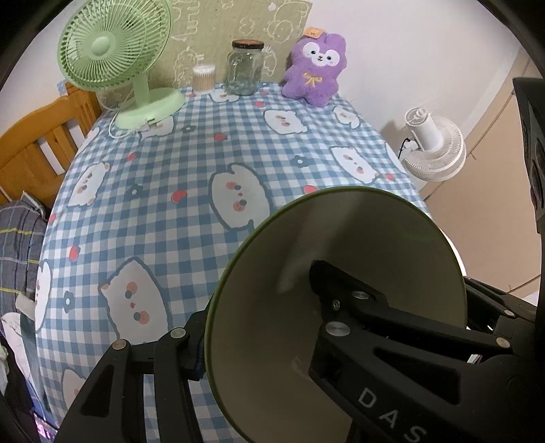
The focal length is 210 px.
Which sits in front relative to the camera, the surface at (141, 93) or the bowl at (267, 318)?

the bowl at (267, 318)

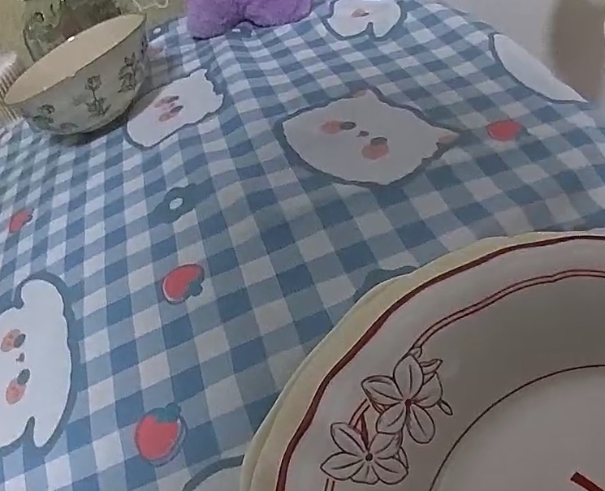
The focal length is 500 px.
Which sits in front relative to the camera, the surface at (397, 378) or the surface at (296, 208)?

the surface at (397, 378)

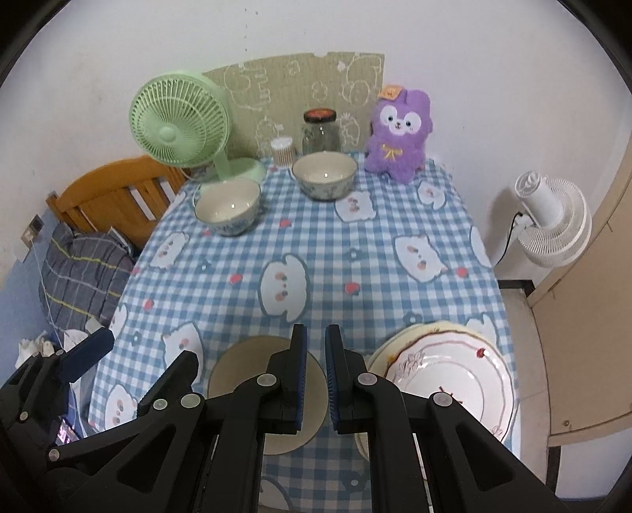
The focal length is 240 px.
Which sits in front relative to the camera, the surface at (480, 266) or the surface at (404, 352)?

the surface at (404, 352)

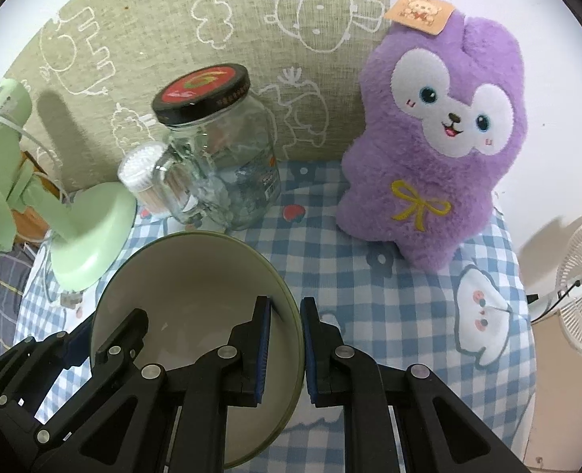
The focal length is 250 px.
Which sits in front relative to the camera, the surface at (382, 72) or the surface at (376, 381)?

the surface at (376, 381)

